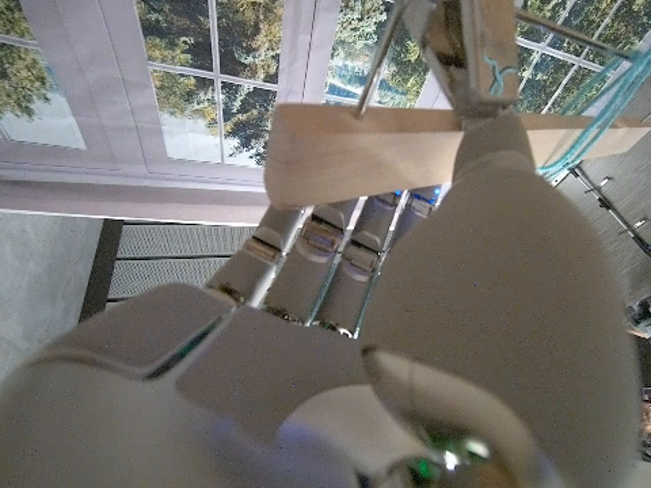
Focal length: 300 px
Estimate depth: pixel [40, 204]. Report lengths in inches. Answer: 29.4 inches
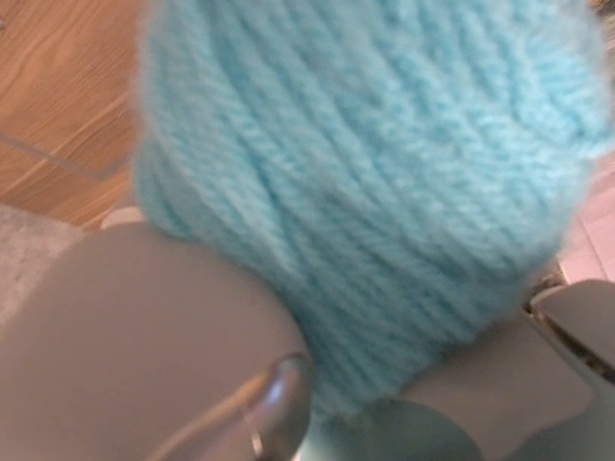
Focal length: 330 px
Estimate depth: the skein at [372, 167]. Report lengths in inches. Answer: 2.4 inches
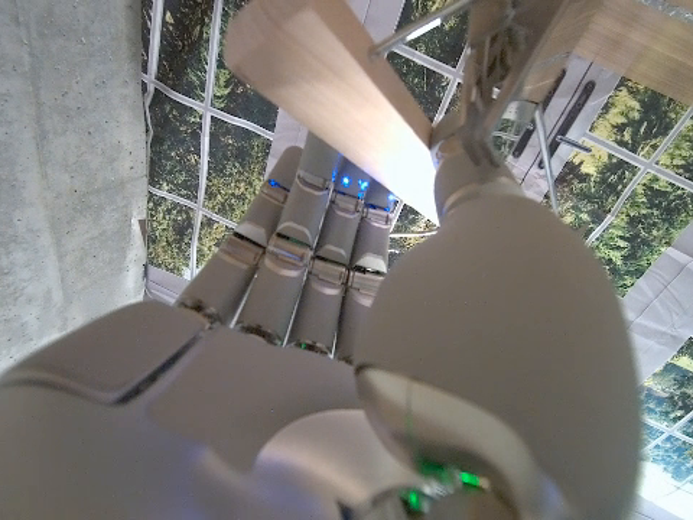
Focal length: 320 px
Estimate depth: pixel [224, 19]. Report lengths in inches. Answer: 19.9 inches
